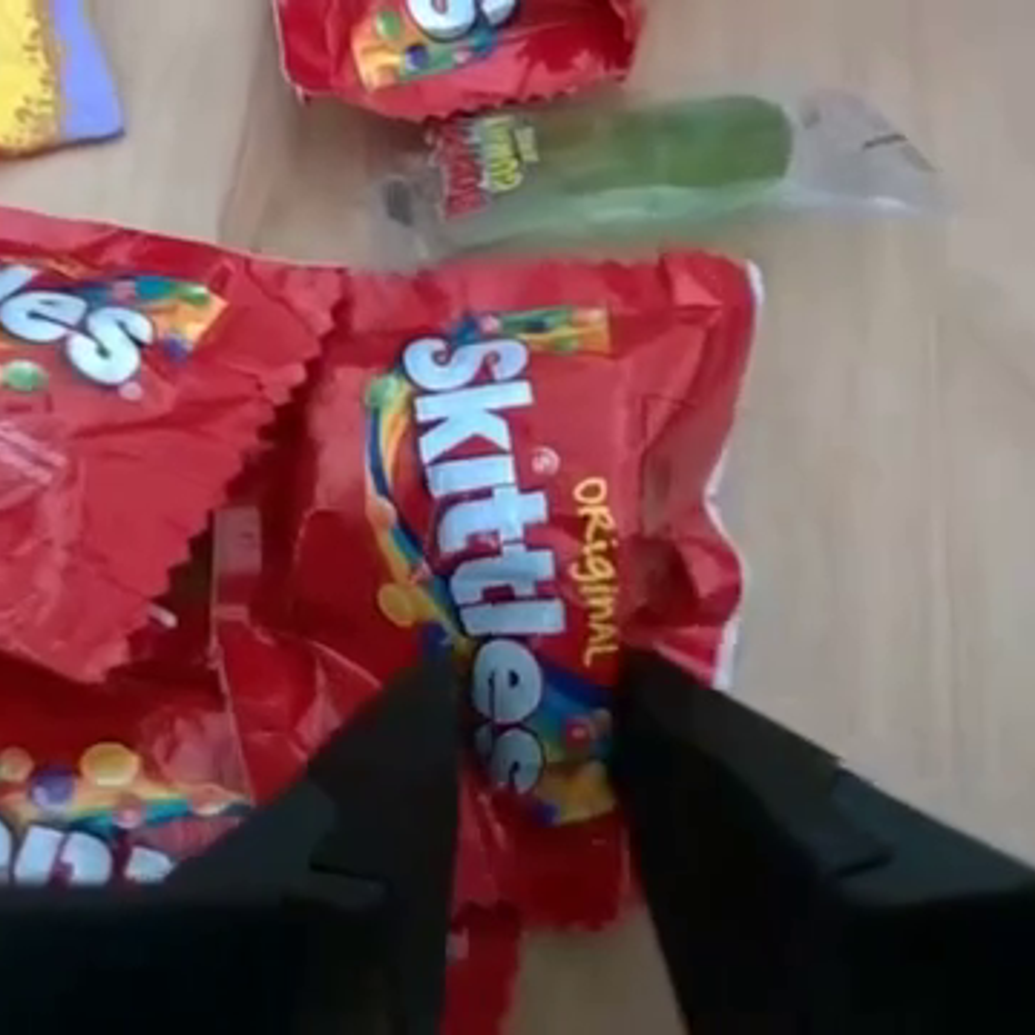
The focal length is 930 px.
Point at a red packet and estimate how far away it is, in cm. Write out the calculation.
Location: (424, 58)
Endpoints: (286, 60), (631, 60)
Size in pixels = 631 - 286 = 345 px
True size ≈ 4.7 cm
Depth = focal length · true size / size in pixels = 930 · 4.7 / 345 = 12.7 cm
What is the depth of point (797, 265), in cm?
12.5
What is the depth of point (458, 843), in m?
0.091
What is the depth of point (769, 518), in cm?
11.3
